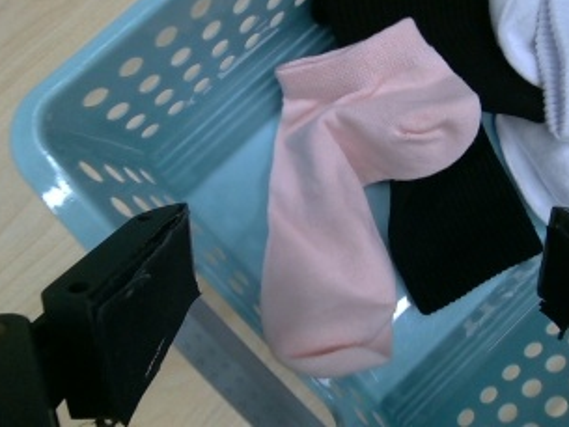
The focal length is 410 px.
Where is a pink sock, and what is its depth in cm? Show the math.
Location: (364, 323)
Edge pixels: (358, 369), (382, 31)
Apparent span = sqrt((382 - 358)^2 + (369 - 31)^2) = 339 px
Real span: about 13.8 cm
Depth = focal length * real span / apparent span = 410 * 13.8 / 339 = 16.7 cm
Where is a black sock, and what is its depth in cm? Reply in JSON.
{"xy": [456, 232], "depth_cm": 20.1}
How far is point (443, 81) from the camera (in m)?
0.17
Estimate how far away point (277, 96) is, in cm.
20.2
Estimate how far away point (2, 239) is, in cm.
19.2
